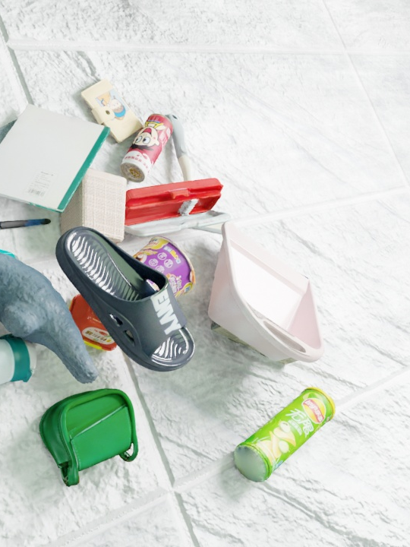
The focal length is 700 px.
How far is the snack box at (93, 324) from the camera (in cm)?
107.5
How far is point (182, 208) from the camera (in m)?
1.167
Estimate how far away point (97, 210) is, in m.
1.087
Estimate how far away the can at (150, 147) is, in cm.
126.6
